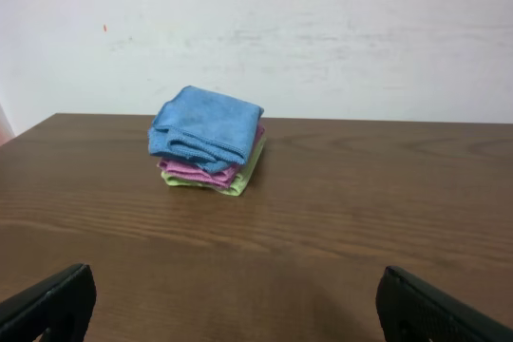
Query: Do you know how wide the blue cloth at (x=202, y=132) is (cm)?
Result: About 12.7 cm across.
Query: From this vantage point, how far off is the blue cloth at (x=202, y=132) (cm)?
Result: Looks like 37.5 cm.
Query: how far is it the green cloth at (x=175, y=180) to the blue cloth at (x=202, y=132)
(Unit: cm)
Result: Roughly 9.0 cm in a straight line.
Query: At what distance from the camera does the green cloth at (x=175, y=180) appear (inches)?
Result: It's about 16.8 in away.
